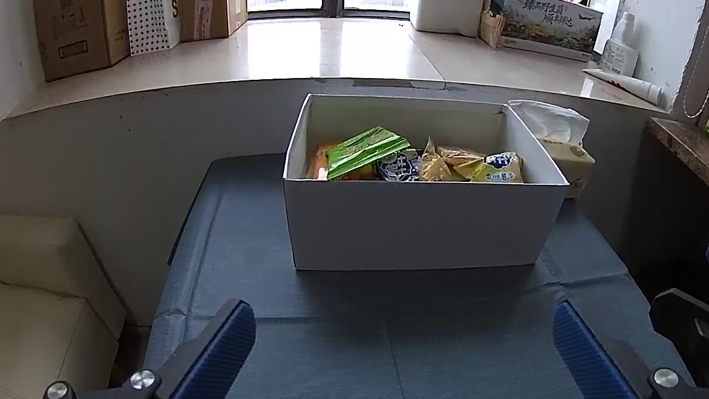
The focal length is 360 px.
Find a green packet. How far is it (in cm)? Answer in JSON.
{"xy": [368, 150], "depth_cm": 33.2}
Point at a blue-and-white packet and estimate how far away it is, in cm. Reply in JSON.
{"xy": [399, 166], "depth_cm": 41.4}
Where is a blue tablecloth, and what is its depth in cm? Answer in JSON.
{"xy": [396, 384], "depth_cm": 28.9}
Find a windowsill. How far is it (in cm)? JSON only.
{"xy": [320, 49], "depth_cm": 62.4}
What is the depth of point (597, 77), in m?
0.748
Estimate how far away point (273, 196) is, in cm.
47.4
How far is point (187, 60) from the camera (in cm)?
55.5
